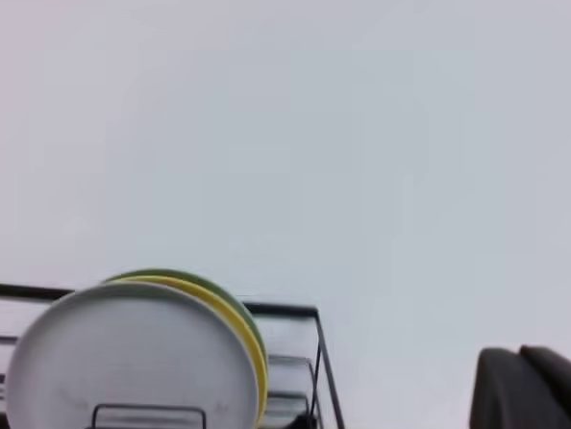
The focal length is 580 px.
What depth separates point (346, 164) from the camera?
52.6cm

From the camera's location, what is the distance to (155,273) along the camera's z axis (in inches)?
19.04

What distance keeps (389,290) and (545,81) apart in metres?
0.231

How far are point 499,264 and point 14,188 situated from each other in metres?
0.449

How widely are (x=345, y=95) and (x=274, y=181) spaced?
9.7 centimetres

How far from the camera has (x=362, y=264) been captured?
0.553 meters

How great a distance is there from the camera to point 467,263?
1.831ft

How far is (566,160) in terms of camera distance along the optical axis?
1.767 feet

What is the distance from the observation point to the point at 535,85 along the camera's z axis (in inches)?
20.53

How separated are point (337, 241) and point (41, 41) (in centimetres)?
30.5

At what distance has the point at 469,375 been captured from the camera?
0.590 metres

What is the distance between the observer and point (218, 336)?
458 mm

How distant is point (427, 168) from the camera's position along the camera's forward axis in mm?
531

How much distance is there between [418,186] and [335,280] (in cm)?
11.7

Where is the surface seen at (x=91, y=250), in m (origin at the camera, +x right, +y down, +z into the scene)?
(-0.178, 0.033, 0.538)

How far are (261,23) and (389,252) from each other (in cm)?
23.4

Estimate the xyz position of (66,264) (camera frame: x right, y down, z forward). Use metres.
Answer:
(-0.202, 0.046, 0.541)

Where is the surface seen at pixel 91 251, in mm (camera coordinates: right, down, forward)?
(-179, 34, 539)
